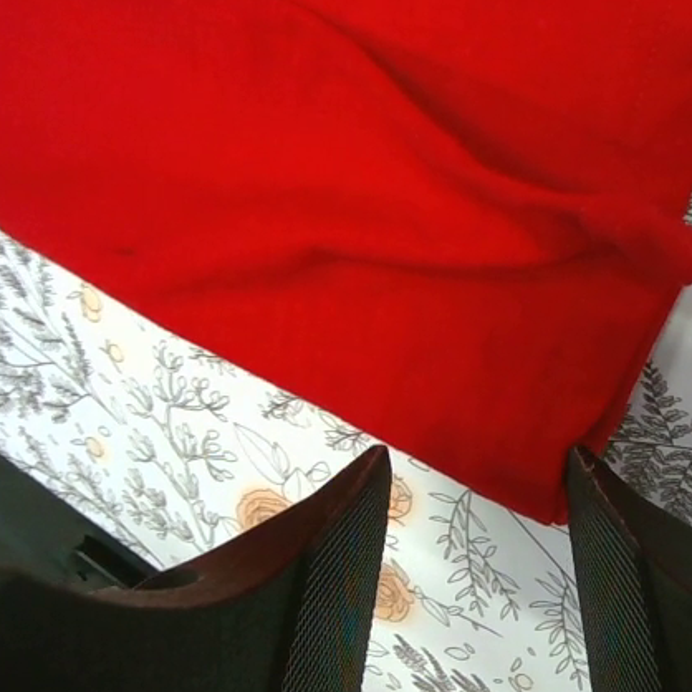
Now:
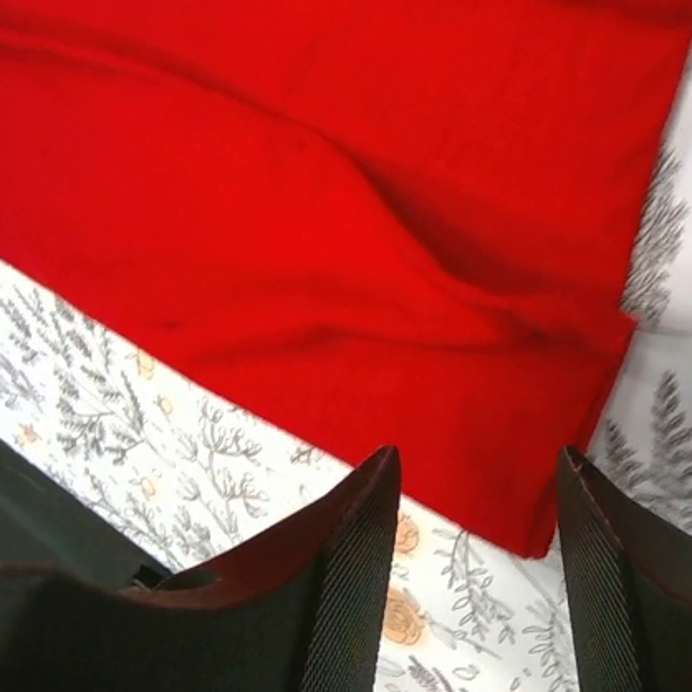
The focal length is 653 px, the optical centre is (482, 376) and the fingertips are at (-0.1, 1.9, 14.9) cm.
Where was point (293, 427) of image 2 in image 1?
[268, 374]
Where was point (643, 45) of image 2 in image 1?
out of view
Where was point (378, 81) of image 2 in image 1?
out of view
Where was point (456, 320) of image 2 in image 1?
[475, 240]
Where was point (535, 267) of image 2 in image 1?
[578, 175]
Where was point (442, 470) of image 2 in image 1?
[449, 425]
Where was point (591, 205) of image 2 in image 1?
[653, 96]
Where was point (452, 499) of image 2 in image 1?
[459, 457]
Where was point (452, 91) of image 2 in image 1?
out of view
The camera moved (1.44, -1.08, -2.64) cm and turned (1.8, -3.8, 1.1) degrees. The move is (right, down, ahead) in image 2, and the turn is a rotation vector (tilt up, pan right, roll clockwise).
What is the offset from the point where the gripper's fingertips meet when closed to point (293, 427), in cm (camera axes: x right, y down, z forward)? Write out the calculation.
Same point in image 1: (268, 374)
Lens distortion: small
Corrected for the turn = (268, 374) rotated by (-1.8, 3.8, -1.1) degrees = (315, 398)
Shift in y = 398 - 427 = -29 px
Pixels from centre = 398 - 376 = 22 px
Depth = (focal length * move down - pixels from centre * move ahead) / shift = (653 * (-1.08) - 22 * (-2.64)) / (-29) = (-705.24 - (-58.08)) / (-29) = -647.16 / (-29) = 22.3 cm
Right of the camera = (x - centre x) * depth / focal length = (293 - 482) * 22.3 / 653 = -6.5 cm
Down from the camera = (y - centre y) * depth / focal length = (427 - 376) * 22.3 / 653 = 1.7 cm
From the fingertips = (right, down, depth) - fingertips = (-6.5, 1.7, 22.3) - (-0.1, 1.9, 14.9) = (-6.4, -0.2, 7.4) cm
Would closing now pinch that exact spot? no
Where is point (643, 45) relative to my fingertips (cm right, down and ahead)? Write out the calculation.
Same point in image 1: out of view, so can't triangulate
Estimated depth ≈ 13.4 cm
Right of the camera = (x - centre x) * depth / focal length = (643 - 482) * 13.4 / 653 = 3.3 cm
Down from the camera = (y - centre y) * depth / focal length = (45 - 376) * 13.4 / 653 = -6.8 cm
From the fingertips = (right, down, depth) - fingertips = (3.3, -6.8, 13.4) - (-0.1, 1.9, 14.9) = (3.4, -8.7, -1.5) cm
Would closing now pinch that exact spot? no
